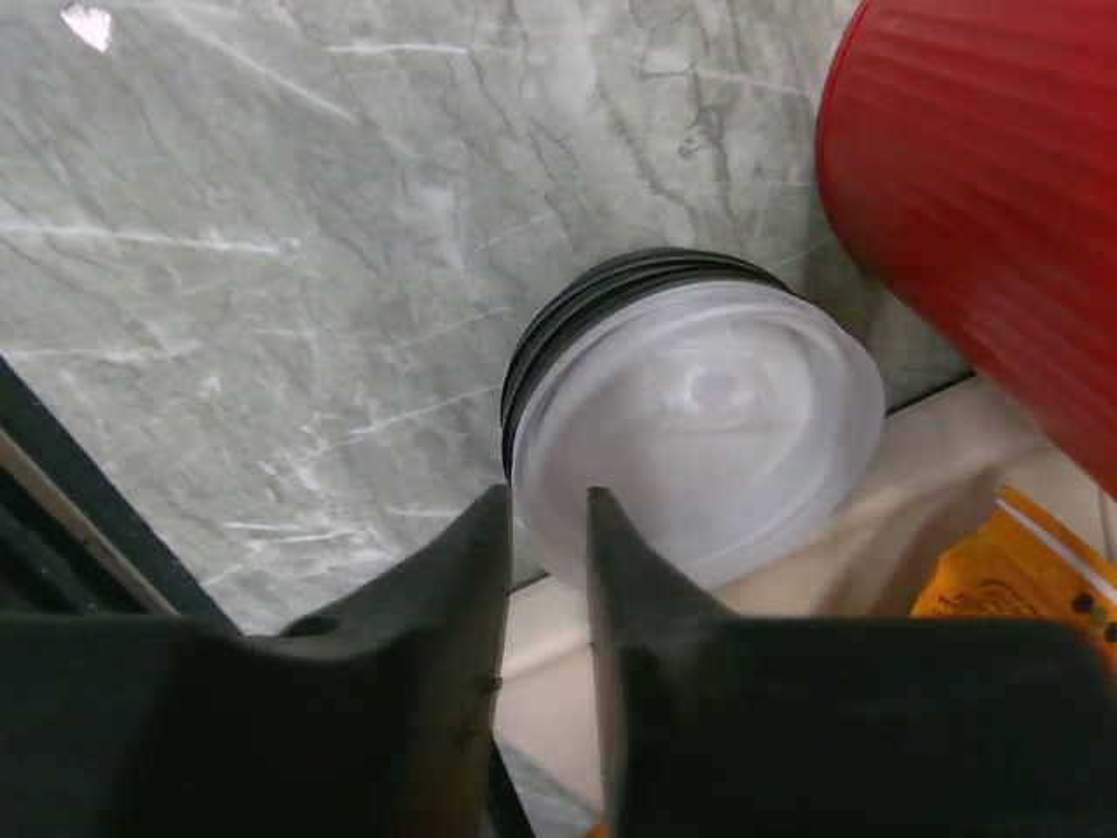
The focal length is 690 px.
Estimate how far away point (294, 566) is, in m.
0.24
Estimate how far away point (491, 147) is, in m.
0.17
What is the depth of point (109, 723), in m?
0.03
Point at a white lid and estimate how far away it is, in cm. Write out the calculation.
Position in the image: (716, 402)
Edge pixels: (523, 521), (865, 350)
Size in pixels = √((865 - 523)² + (521 - 350)²) = 382 px
Physical size ≈ 9.3 cm
Depth = focal length × physical size / size in pixels = 690 × 9.3 / 382 = 16.8 cm
